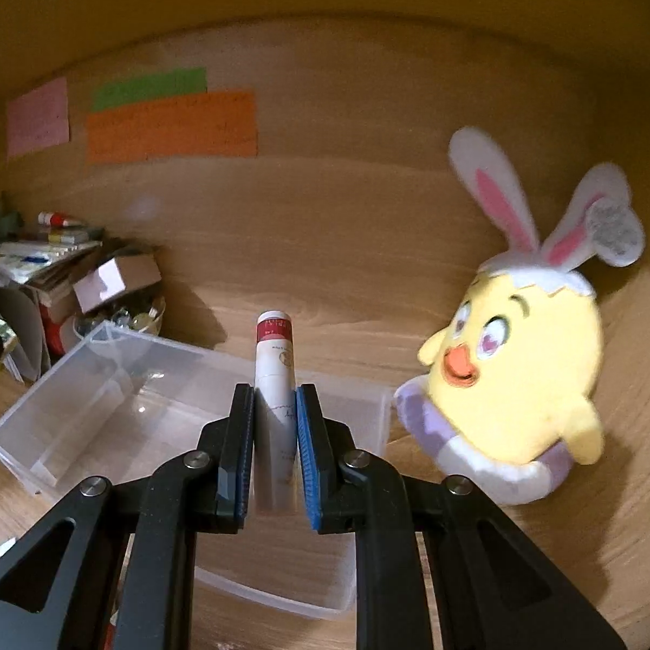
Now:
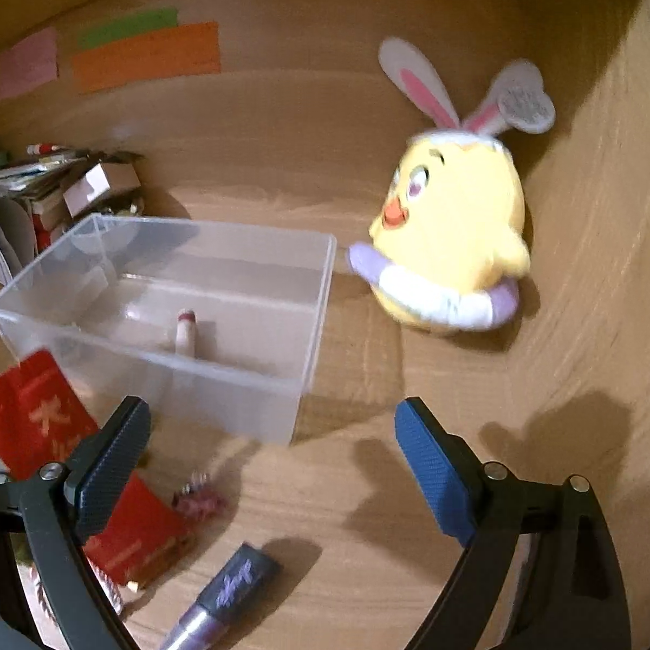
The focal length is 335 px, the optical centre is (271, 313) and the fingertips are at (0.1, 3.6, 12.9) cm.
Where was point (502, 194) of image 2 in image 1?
[586, 354]
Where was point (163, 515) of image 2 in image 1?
out of view
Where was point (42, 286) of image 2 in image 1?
[48, 404]
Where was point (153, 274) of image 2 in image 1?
[174, 395]
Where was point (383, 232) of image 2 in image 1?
[444, 386]
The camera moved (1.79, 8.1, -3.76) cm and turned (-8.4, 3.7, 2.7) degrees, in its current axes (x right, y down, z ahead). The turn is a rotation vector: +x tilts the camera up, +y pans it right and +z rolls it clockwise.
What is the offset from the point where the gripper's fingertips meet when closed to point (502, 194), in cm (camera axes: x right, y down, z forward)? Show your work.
Match in image 1: (586, 354)
Lens distortion: too large to triangulate
Depth ≈ 18.7 cm
Right of the camera ≈ 16.6 cm
Down from the camera ≈ -8.5 cm
Offset = (right, down, depth) - fingertips = (16.6, -8.5, 18.7) - (0.1, 3.6, 12.9) = (16.5, -12.1, 5.8) cm
Is that point where the fingertips would close? no
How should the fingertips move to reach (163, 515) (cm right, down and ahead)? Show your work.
Match in image 1: out of view, so can't triangulate
Depth ≈ 14.4 cm
Right of the camera ≈ -5.6 cm
Down from the camera ≈ 10.5 cm
Offset = (right, down, depth) - fingertips = (-5.6, 10.5, 14.4) - (0.1, 3.6, 12.9) = (-5.7, 6.9, 1.5) cm
Is that point where the fingertips would close? no
